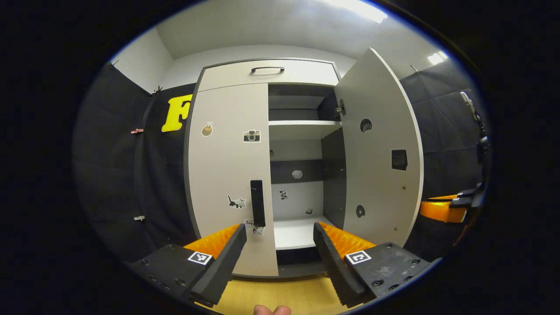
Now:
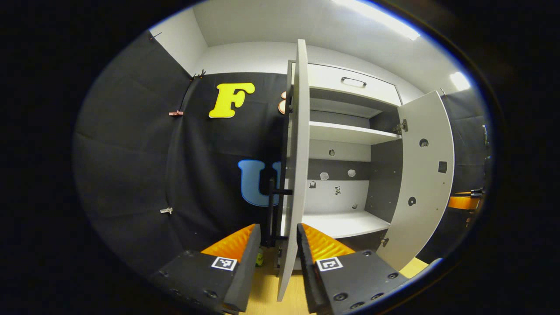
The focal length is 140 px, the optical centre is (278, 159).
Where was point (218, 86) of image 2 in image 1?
[170, 101]
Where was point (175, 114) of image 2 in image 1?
[136, 132]
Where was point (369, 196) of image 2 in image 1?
[324, 199]
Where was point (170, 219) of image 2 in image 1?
[144, 225]
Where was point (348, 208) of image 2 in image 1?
[301, 213]
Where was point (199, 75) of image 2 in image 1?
[156, 92]
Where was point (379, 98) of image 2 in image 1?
[308, 81]
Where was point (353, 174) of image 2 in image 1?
[299, 176]
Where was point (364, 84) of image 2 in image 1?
[281, 69]
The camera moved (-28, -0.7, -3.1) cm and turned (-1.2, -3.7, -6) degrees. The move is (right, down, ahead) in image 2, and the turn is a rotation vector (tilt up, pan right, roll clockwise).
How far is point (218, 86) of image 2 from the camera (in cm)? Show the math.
In image 1: (170, 101)
Lens distortion: too large to triangulate
Depth by eye ≈ 78.3 cm
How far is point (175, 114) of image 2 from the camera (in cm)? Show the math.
In image 1: (136, 132)
Lens distortion: too large to triangulate
Depth by eye ≈ 67.8 cm
